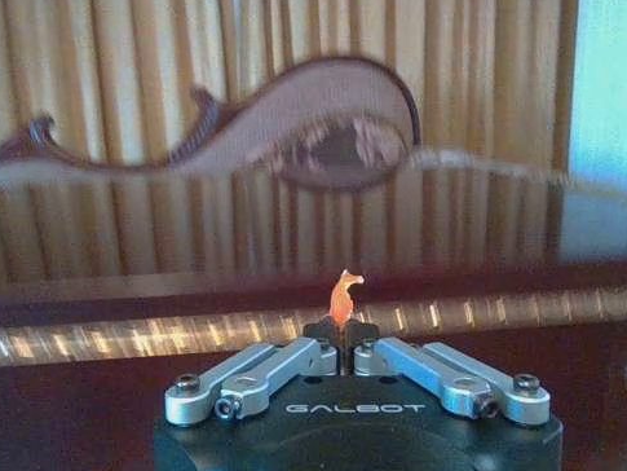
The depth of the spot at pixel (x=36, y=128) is 1.76 m.
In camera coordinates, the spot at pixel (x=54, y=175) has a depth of 1.74 m.
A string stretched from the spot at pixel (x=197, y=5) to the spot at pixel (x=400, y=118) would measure 1.06 m.
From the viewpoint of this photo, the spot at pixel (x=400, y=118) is 1.84 m away.
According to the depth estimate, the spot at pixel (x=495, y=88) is 2.42 m from the camera.
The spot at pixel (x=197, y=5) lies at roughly 2.17 m from the camera.
